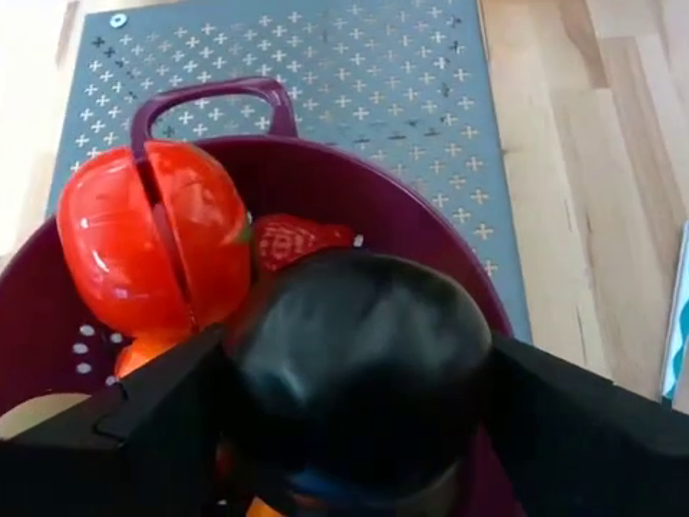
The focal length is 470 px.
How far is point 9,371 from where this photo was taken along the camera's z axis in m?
0.129

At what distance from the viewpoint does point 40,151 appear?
1.304ft

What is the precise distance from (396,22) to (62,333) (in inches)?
8.36

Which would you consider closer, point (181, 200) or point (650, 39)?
point (181, 200)

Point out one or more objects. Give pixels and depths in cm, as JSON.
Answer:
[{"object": "shiny pink-red ball", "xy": [154, 237], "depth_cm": 10.8}, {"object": "maroon bowl", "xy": [464, 264], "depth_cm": 12.8}, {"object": "dark plum", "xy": [356, 359], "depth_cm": 7.9}, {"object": "strawberry", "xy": [297, 241], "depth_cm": 14.2}]

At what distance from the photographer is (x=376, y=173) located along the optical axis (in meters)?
0.137

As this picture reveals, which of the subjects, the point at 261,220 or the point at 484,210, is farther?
the point at 484,210

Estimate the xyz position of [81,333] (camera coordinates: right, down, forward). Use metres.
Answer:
(-0.085, 0.024, 0.143)

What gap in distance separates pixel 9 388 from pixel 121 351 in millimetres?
32

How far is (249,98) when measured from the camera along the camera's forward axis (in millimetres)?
233

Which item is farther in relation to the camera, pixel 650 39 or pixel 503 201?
pixel 650 39

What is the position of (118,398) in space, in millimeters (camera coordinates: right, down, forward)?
(-33, 21, 66)

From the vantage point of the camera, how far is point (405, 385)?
0.079 meters

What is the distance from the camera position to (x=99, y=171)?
111 millimetres

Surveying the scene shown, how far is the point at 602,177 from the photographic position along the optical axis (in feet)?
1.147

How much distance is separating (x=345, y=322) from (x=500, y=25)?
0.403 metres

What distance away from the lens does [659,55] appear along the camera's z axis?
37.8cm
